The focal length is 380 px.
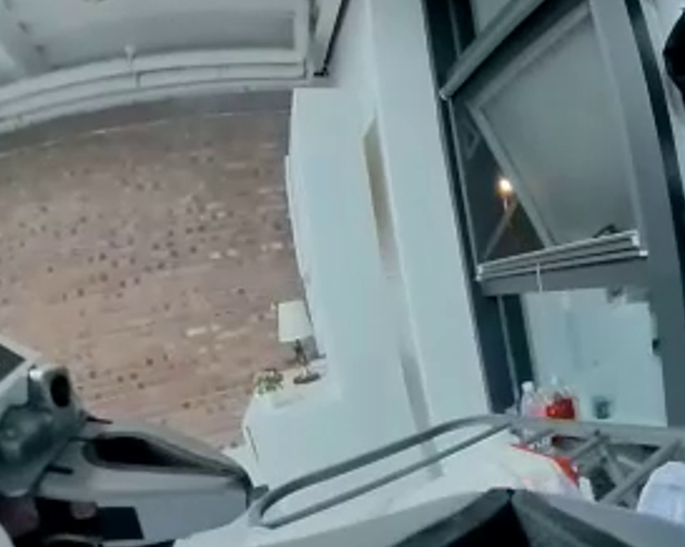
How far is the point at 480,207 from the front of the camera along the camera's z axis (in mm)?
1452

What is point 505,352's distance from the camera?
4.768 ft

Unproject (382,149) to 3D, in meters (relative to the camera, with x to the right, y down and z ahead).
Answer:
(0.136, -0.482, 1.497)

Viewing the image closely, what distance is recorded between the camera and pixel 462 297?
148.3 centimetres

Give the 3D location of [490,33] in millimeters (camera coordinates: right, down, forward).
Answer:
(414, -804, 1098)

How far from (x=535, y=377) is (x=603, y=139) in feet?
3.408

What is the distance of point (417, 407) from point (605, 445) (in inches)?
44.40

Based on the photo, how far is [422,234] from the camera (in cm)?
148.3

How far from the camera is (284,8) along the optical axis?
2.257m

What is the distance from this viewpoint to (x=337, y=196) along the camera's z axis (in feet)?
4.813

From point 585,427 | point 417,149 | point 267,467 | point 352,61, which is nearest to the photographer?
point 585,427

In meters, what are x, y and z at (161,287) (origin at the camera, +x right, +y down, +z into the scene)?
(-1.074, 0.068, 2.404)

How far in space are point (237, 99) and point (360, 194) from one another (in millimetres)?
1558

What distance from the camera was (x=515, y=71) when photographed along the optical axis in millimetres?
1198

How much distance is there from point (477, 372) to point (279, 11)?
2379 millimetres

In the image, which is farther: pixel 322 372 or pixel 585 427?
pixel 322 372

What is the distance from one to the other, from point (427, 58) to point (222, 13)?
144.4 cm

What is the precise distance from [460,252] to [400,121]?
57.9 centimetres

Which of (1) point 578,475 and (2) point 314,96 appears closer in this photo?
(1) point 578,475

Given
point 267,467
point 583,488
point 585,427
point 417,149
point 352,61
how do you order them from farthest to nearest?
1. point 352,61
2. point 417,149
3. point 267,467
4. point 585,427
5. point 583,488

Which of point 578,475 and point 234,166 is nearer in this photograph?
point 578,475

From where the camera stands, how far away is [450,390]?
144.3 cm

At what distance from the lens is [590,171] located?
1017 millimetres
